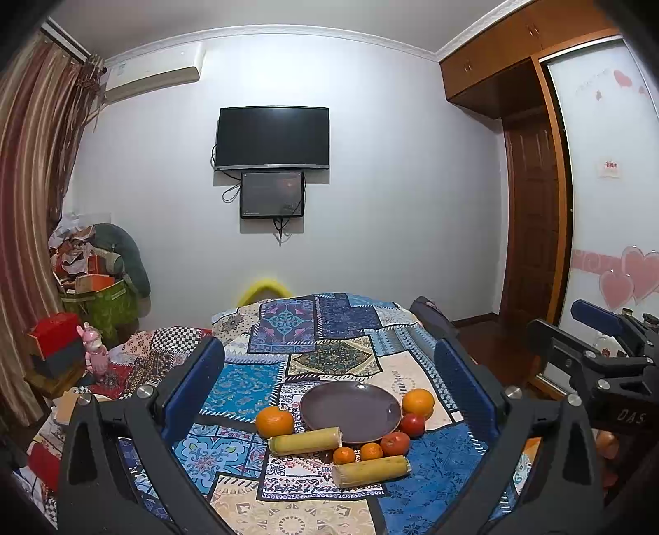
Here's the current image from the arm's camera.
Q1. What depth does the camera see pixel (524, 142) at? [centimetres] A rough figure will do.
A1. Around 154 centimetres.

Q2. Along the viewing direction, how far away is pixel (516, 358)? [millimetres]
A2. 1468 millimetres, roughly.

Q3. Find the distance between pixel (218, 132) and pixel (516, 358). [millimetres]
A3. About 2644 millimetres apart.

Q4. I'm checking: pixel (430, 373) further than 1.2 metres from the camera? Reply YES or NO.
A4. NO

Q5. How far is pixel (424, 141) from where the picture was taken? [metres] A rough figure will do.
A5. The camera is 1.69 metres from pixel (424, 141).

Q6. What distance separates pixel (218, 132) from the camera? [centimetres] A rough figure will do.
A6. Around 132 centimetres.

